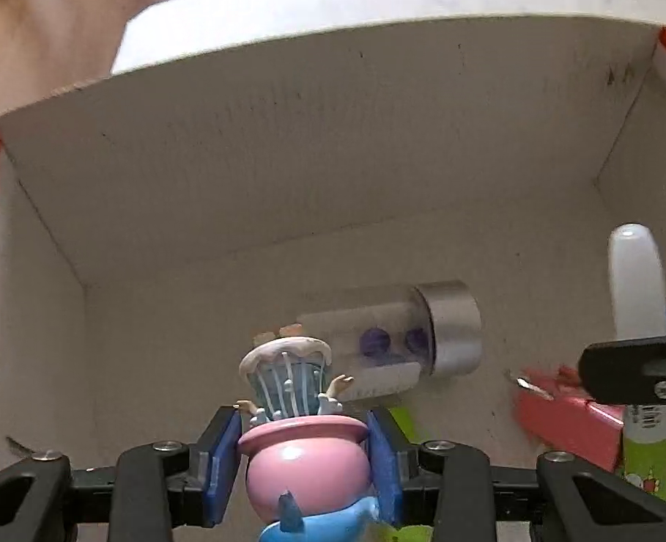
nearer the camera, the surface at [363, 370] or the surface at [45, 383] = surface at [45, 383]
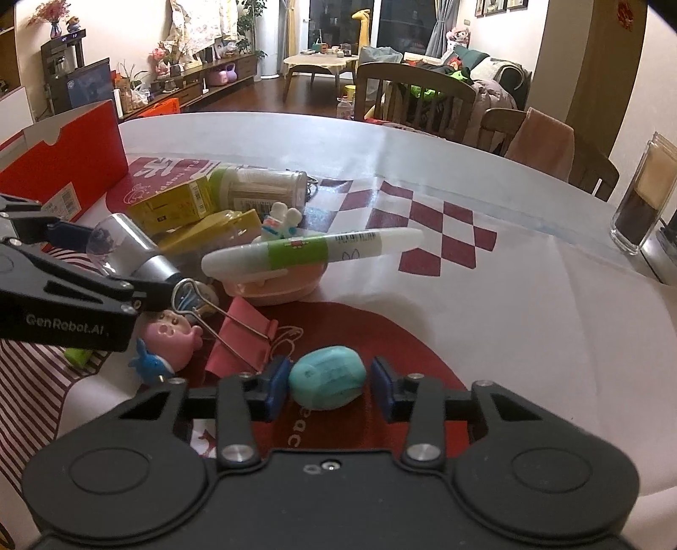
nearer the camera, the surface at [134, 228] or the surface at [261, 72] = surface at [134, 228]
